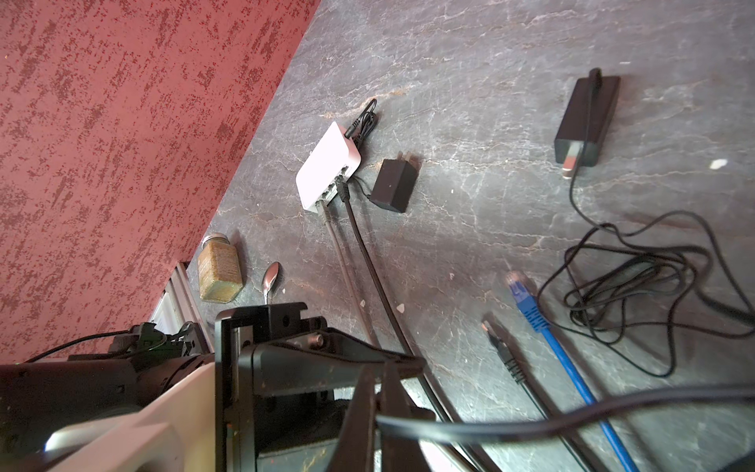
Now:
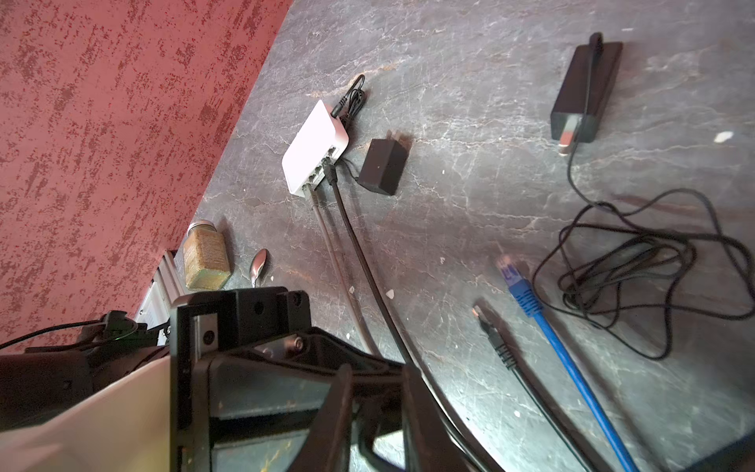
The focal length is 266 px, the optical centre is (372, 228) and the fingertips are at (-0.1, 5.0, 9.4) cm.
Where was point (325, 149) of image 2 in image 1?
[338, 168]
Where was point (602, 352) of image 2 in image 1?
[609, 368]
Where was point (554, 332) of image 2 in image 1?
[561, 348]
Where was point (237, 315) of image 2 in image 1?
[269, 327]
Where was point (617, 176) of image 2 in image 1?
[618, 198]
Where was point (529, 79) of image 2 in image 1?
[533, 106]
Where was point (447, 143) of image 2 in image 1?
[456, 164]
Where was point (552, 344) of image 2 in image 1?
[560, 359]
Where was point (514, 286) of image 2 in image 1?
[522, 303]
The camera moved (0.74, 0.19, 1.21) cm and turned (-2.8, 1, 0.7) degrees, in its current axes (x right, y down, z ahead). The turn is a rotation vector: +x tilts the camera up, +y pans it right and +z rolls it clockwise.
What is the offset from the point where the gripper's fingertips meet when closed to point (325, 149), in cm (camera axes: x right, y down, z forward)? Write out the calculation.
In image 1: (338, 168)
Lens distortion: small
Corrected for the turn = (338, 168) rotated by (2.8, -1, -0.7) degrees = (332, 154)
Disparity in x = 332 - 325 = 7 px, too small to triangulate
Depth by eye ≈ 31.7 cm
Right of the camera ≈ -5.7 cm
Down from the camera ≈ -8.9 cm
From the fingertips = (right, down, depth) - fingertips = (-5.7, -8.9, 31.7) - (-0.1, 5.0, 9.4) = (-5.6, -13.9, 22.3) cm
Would the fingertips close on that exact spot? no
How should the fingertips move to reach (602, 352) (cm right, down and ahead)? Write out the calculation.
In image 1: (609, 368)
Lens distortion: small
Corrected for the turn = (609, 368) rotated by (2.8, -1, -0.7) degrees = (597, 347)
Disparity in x = 597 - 602 = -5 px, too small to triangulate
Depth by eye ≈ 16.4 cm
Right of the camera ≈ 14.2 cm
Down from the camera ≈ 7.2 cm
From the fingertips = (right, down, depth) - fingertips = (14.2, 7.2, 16.4) - (-0.1, 5.0, 9.4) = (14.3, 2.2, 7.0) cm
Would the fingertips close on that exact spot? no
